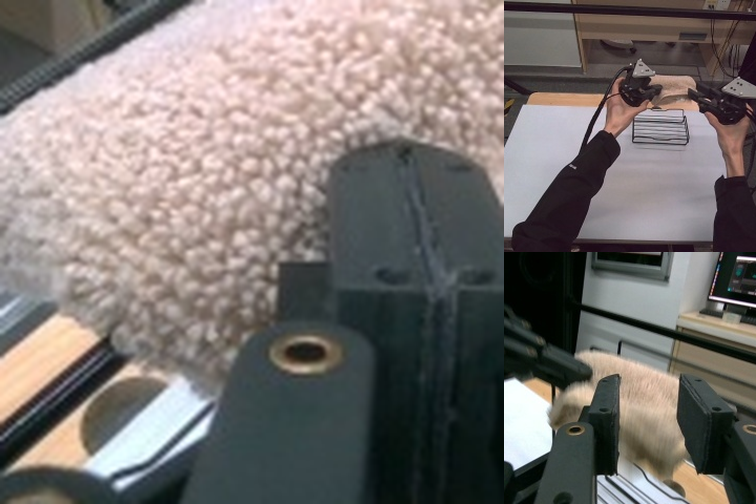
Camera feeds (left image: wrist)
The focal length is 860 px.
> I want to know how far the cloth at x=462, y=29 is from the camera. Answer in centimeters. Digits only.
11
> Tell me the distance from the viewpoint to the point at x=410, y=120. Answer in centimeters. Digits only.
10
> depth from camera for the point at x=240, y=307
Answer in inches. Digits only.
4
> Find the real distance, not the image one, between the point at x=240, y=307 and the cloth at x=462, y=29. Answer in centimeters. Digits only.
5
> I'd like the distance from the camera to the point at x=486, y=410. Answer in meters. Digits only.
0.08
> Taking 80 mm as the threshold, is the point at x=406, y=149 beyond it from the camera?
Yep
